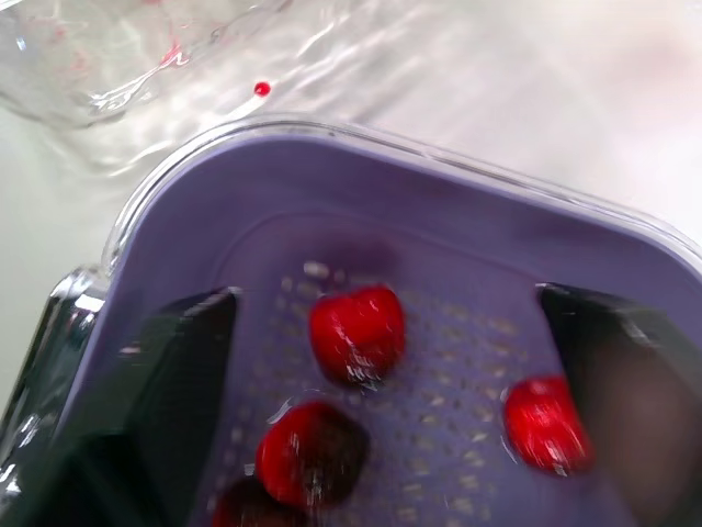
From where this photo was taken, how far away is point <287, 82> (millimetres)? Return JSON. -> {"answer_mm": 178}
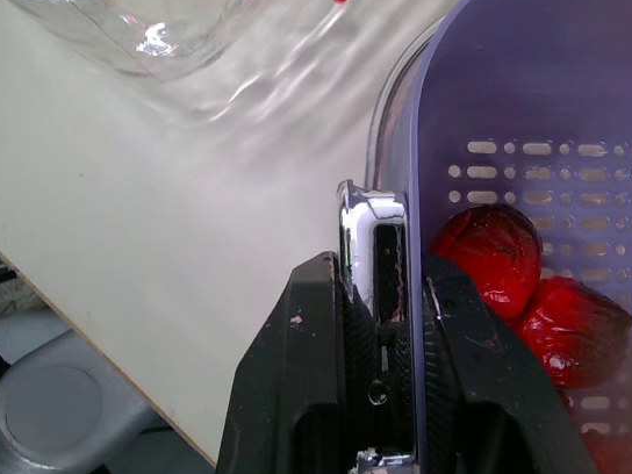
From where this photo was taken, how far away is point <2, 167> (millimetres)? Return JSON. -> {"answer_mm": 190}
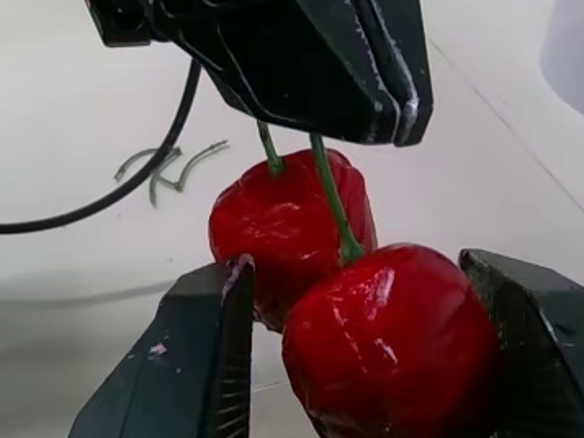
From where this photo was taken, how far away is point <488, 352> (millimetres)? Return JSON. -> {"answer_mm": 77}
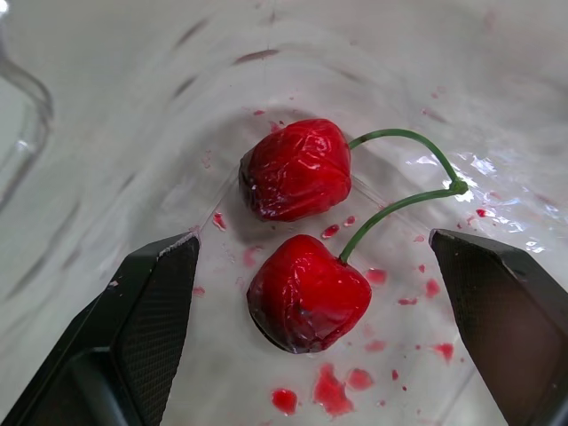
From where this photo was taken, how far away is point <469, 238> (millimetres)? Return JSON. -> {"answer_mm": 90}
